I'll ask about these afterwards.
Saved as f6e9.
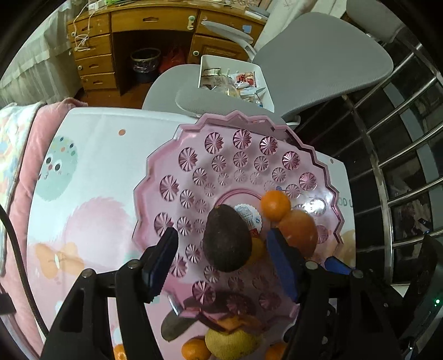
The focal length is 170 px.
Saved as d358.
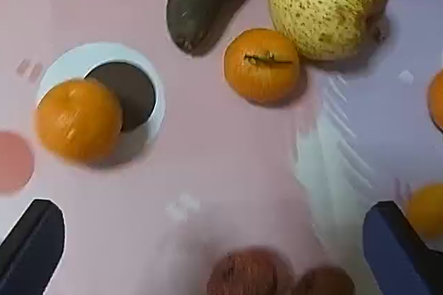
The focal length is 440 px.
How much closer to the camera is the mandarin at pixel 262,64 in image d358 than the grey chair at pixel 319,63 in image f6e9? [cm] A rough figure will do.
9 centimeters.

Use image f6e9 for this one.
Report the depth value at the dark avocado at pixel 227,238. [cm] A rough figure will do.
17 centimeters.

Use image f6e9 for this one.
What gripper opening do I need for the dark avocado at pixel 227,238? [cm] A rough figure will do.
6 centimeters.

